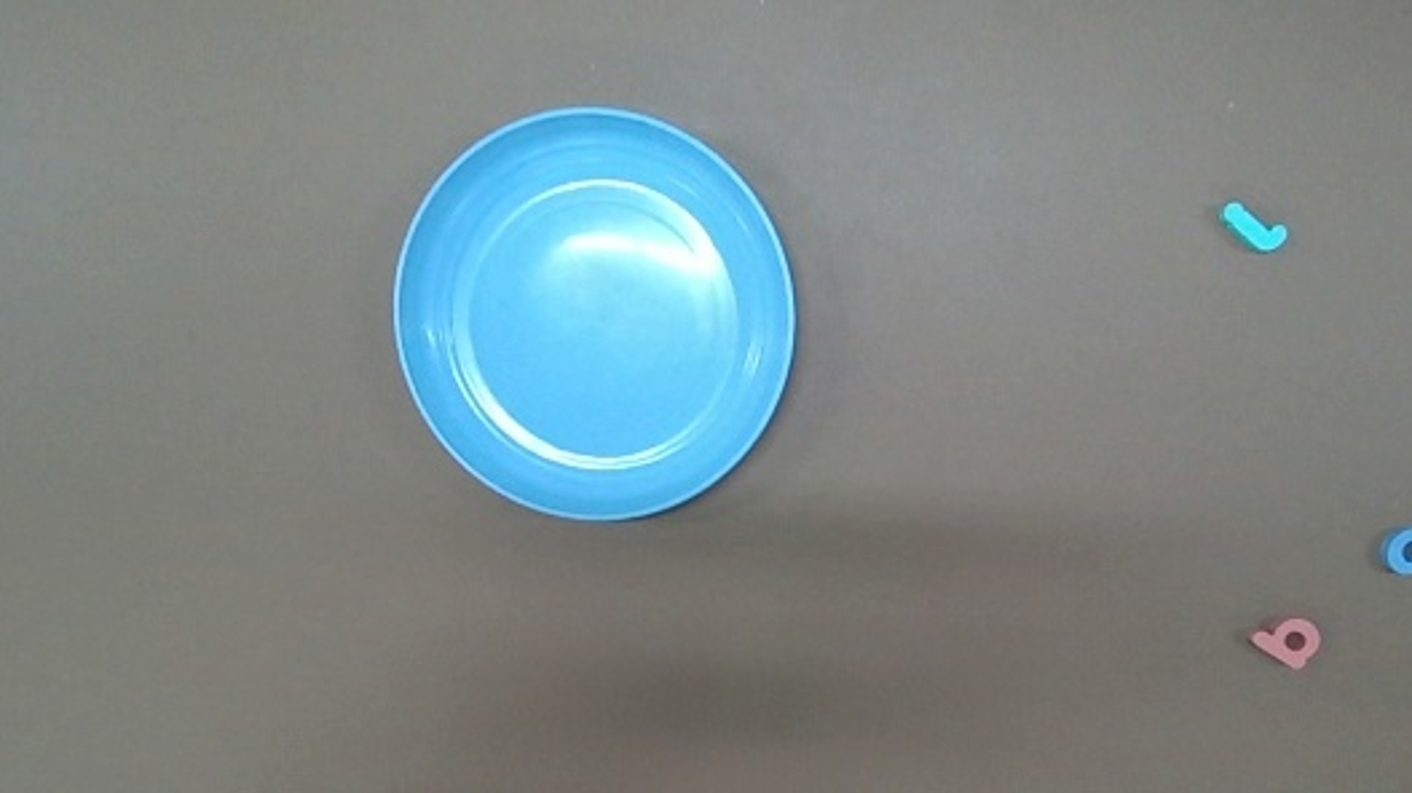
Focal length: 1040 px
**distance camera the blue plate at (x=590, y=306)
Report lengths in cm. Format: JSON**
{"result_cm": 52.4}

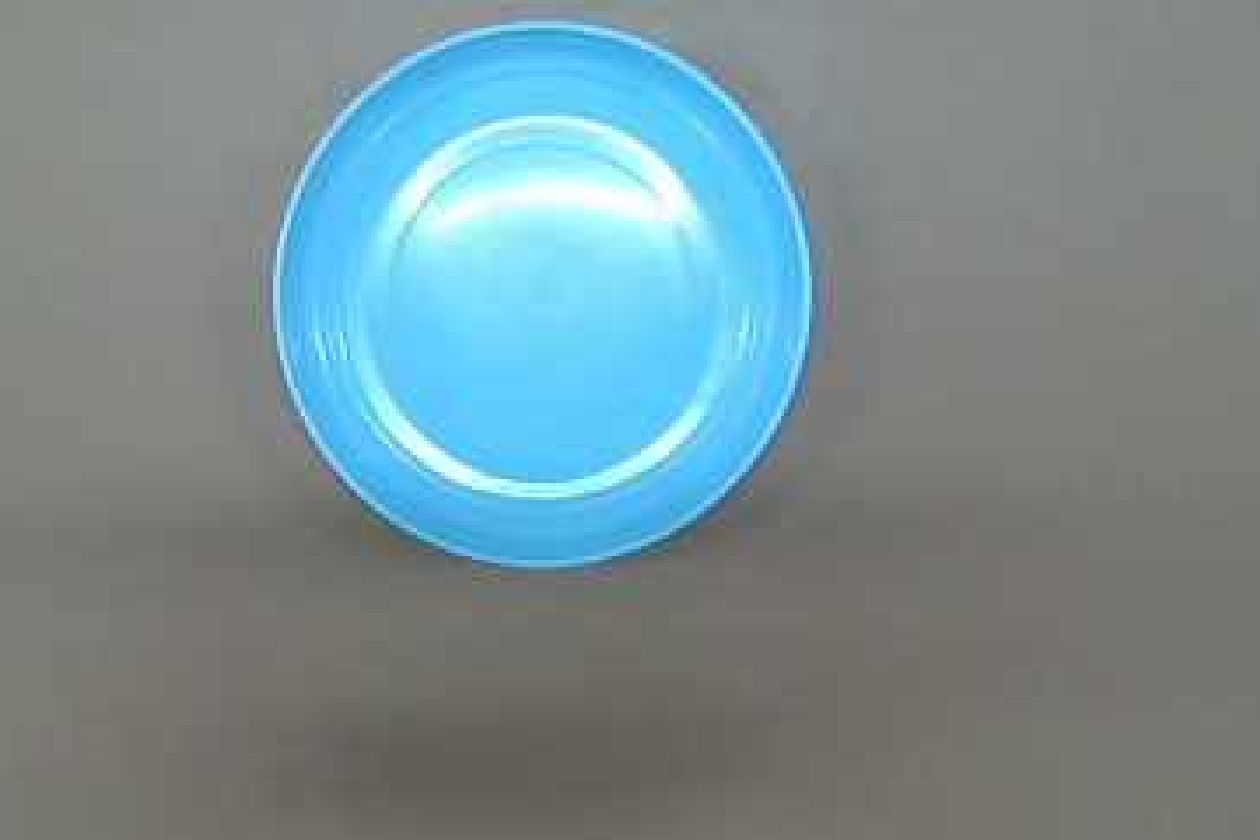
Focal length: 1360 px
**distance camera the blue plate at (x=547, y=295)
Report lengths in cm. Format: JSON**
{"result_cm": 51.6}

